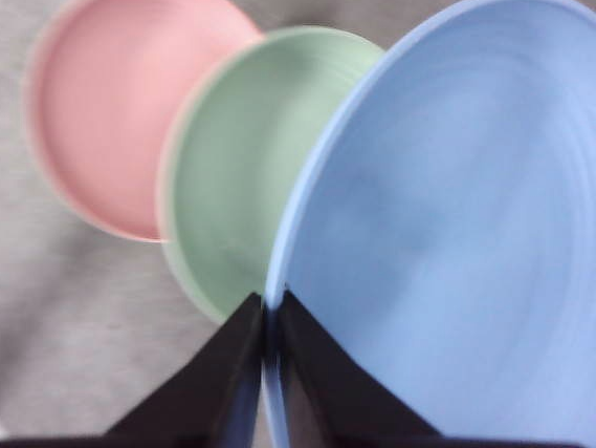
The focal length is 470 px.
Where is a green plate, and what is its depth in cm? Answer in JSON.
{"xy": [255, 120], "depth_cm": 29.2}
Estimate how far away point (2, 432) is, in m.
0.46
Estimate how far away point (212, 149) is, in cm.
27.8
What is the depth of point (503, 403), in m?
0.20
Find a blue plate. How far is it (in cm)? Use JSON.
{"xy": [436, 240], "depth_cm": 18.3}
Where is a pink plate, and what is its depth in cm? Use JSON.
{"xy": [119, 60], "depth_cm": 36.6}
